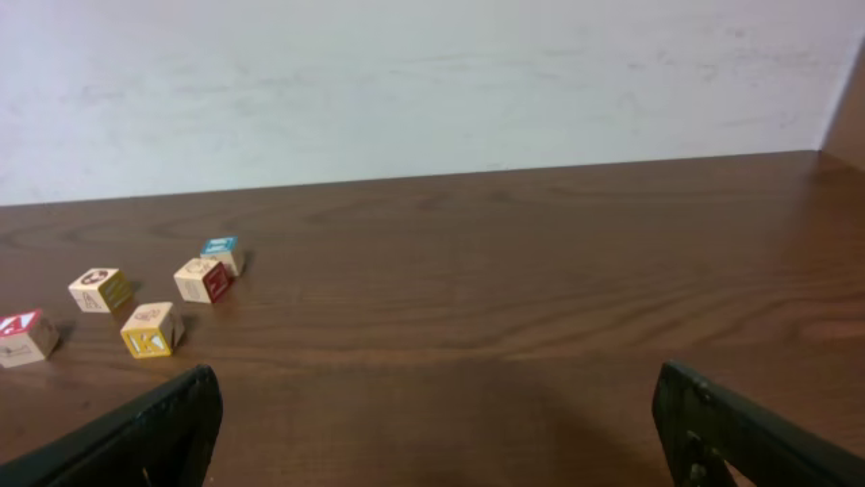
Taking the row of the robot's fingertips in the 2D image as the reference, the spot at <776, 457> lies below it.
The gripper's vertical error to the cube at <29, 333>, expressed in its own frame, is 5.2 inches down.
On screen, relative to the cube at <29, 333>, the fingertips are lower.
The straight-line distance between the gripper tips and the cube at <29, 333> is 15.5 inches.
